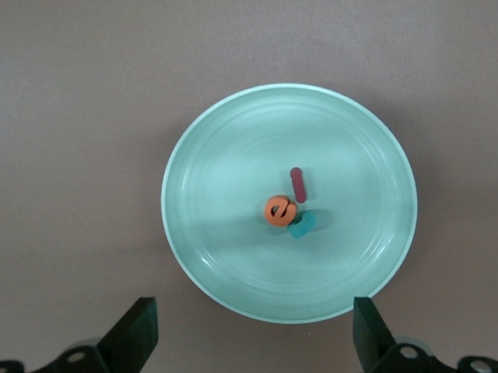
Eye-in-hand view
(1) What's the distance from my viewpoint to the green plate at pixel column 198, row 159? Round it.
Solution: 10 in
